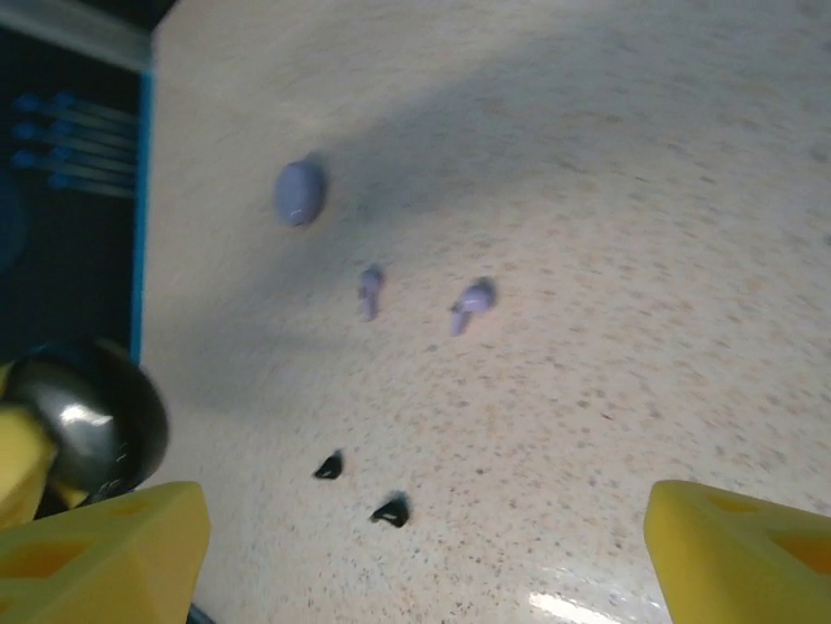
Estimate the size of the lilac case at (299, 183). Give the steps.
Physical size ≈ 4.6 cm
Edges: (299, 161), (299, 224)
Apparent size = 224 - 161 = 63 px
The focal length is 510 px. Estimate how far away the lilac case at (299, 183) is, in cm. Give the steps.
Distance = focal length · physical size / apparent size = 510 · 4.6 / 63 = 37.2 cm
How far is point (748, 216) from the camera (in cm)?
19.0
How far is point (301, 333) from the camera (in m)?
0.398
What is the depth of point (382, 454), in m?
0.325
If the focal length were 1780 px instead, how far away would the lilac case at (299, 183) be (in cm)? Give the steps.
Distance = focal length · physical size / apparent size = 1780 · 4.6 / 63 = 130.0 cm
